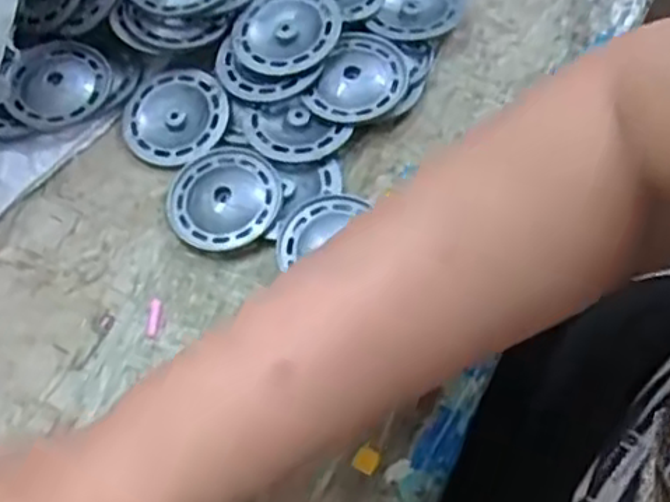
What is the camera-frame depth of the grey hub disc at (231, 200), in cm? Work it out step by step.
Edges: (167, 200), (282, 200)
Real size across the view: about 5.8 cm
Size in the image = 282 - 167 = 115 px
Focal length: about 830 px
Depth = focal length * real size / size in the image = 830 * 5.8 / 115 = 41.9 cm
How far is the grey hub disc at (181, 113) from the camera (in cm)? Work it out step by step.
Edges: (122, 117), (229, 117)
Real size across the view: about 5.8 cm
Size in the image = 229 - 122 = 107 px
Depth = focal length * real size / size in the image = 830 * 5.8 / 107 = 45.0 cm
